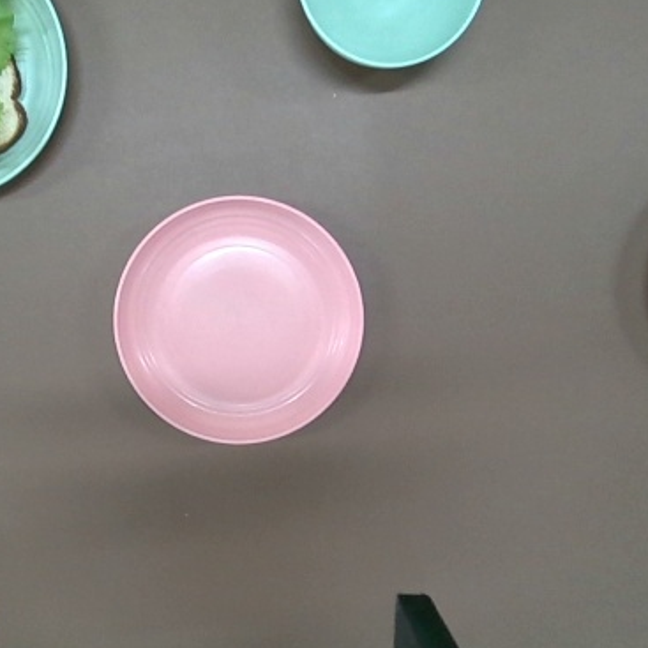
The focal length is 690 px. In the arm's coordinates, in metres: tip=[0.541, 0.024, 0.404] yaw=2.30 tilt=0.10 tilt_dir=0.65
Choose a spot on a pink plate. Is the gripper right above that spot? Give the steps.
Pink plate: at (239, 320)
Where the gripper would land: (229, 334)
Error right in the image ~ 0.007 m
Error up in the image ~ 0.011 m
Image right, in the arm's axes = (cos(yaw), sin(yaw)) = (cos(2.30), sin(2.30)) = (-0.666, 0.746)
Image up, in the arm's axes = (-sin(yaw), cos(yaw)) = (-0.746, -0.666)
Move = error right * image right + error up * image up = 0.007 * (-0.666, 0.746) + 0.011 * (-0.746, -0.666) = (-0.013, -0.002) m
New position = tip + move = (0.541, 0.024) + (-0.013, -0.002) = (0.528, 0.022) m
Length of the move = sqrt((-0.013)**2 + (-0.002)**2) = 0.013 m
Lined up (within 0.02 m)? 0.013 < 0.02, so yes
